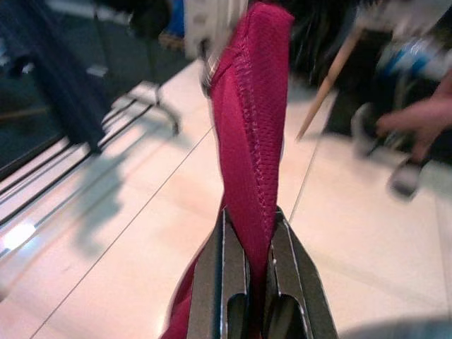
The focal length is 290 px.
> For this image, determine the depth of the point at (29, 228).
The depth is 101.9 cm.
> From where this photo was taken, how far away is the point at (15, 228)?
101.7 cm or so.
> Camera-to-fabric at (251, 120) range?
Approximately 8.3 cm.
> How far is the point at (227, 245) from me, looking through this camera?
Its depth is about 7.4 cm.
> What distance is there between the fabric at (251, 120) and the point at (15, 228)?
I'd say 123.3 cm.
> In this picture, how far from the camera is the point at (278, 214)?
Close to 8.1 cm.
